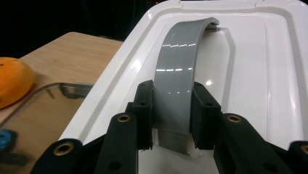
Question: Distance, the orange plush toy seen at column 12, row 82 to the surface at column 237, row 130?
Answer: 19.0in

Question: i need the depth for the orange plush toy seen at column 12, row 82
Answer: 14.7in

Question: What depth does the camera see the surface at column 31, row 119 at?
Answer: 14.4in

Question: I'm checking: the surface at column 29, row 64 further than 50in from the camera? Write 1 for yes and 0 for no.
Answer: 0

Question: Say which is more distant from the camera: the surface at column 175, row 133 or the surface at column 152, row 57.
Answer: The surface at column 152, row 57

Question: From the camera's point of view, is the surface at column 237, row 130 more than 1in away? Write 1 for yes and 0 for no.
Answer: 1

Question: From the camera, how far is the surface at column 69, row 35?
Answer: 27.0in

Question: How far is the surface at column 35, row 130 from me, looking through this camera?
Answer: 13.5in

